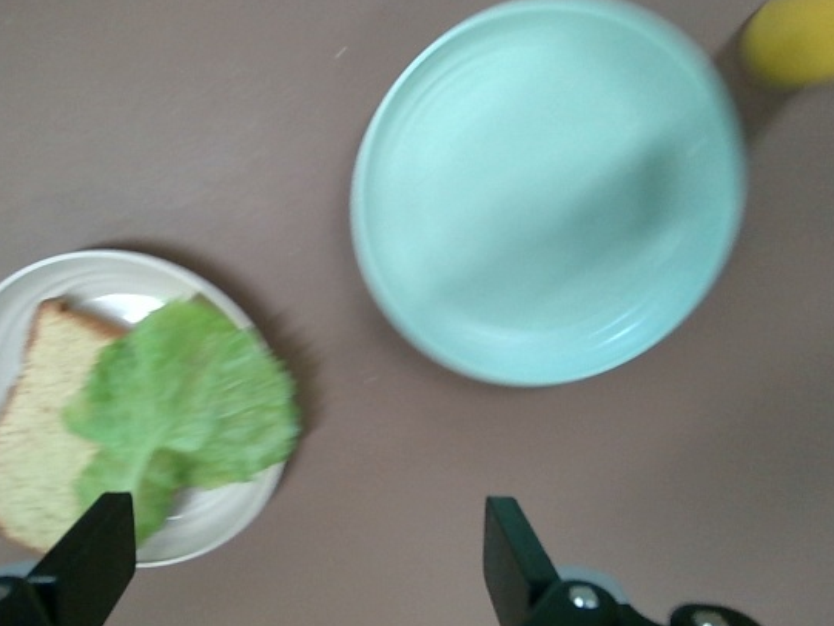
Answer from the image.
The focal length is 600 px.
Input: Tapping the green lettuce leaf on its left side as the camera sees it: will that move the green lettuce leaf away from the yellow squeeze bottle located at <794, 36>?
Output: no
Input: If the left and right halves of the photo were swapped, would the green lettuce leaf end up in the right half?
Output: yes
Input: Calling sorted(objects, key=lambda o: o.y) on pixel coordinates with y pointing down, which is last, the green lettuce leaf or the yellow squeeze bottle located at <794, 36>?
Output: the green lettuce leaf
